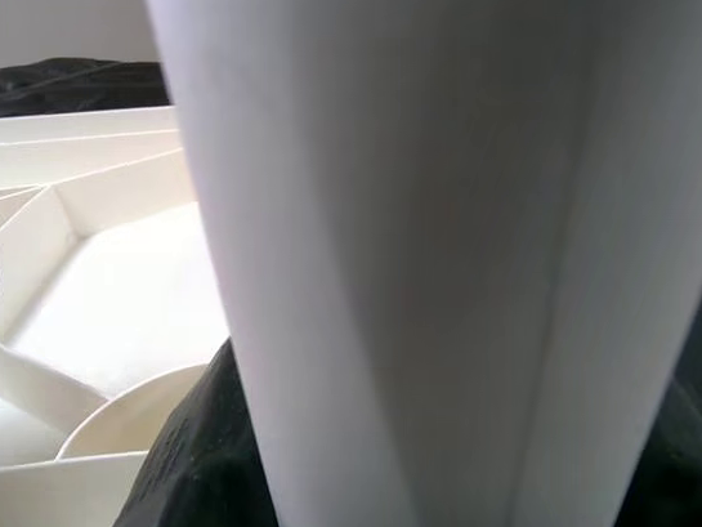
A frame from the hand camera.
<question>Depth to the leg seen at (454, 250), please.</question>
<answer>0.047 m</answer>
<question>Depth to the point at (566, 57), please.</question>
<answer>0.040 m</answer>
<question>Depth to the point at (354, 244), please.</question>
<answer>0.048 m</answer>
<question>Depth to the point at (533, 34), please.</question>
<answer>0.039 m</answer>
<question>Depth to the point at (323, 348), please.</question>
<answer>0.055 m</answer>
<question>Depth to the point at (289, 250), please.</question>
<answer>0.051 m</answer>
